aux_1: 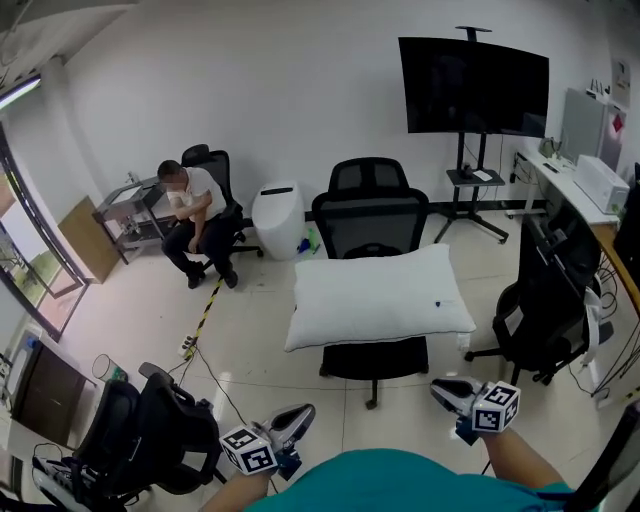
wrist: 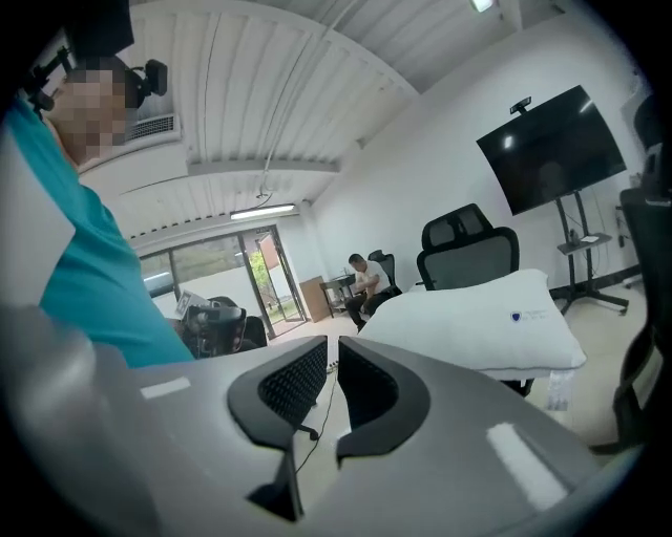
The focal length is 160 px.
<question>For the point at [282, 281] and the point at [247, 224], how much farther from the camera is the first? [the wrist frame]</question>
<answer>Approximately 0.56 m.</answer>
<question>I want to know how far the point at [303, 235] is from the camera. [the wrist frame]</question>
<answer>Approximately 3.86 m.</answer>
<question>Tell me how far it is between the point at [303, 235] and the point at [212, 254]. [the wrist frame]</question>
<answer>Approximately 2.19 m.</answer>
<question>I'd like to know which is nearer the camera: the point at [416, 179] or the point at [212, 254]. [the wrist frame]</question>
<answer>The point at [416, 179].</answer>
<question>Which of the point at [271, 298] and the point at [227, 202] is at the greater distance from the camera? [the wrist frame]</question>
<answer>The point at [271, 298].</answer>
